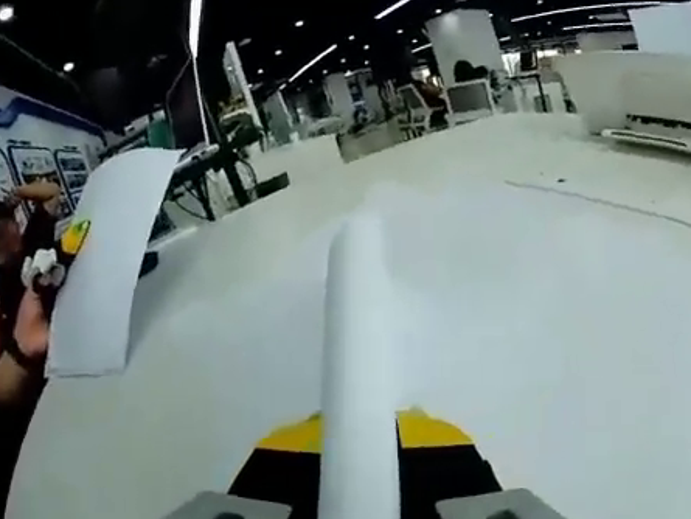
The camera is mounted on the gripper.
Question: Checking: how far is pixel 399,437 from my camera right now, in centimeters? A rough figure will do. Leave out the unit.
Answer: 8

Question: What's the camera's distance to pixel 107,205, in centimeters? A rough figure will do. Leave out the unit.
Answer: 32

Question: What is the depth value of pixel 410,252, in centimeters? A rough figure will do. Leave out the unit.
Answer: 25

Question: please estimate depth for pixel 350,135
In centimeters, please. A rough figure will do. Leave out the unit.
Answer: 525

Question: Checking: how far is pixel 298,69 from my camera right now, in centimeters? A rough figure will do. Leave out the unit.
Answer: 488

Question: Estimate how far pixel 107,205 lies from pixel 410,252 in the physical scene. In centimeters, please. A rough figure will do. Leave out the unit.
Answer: 35

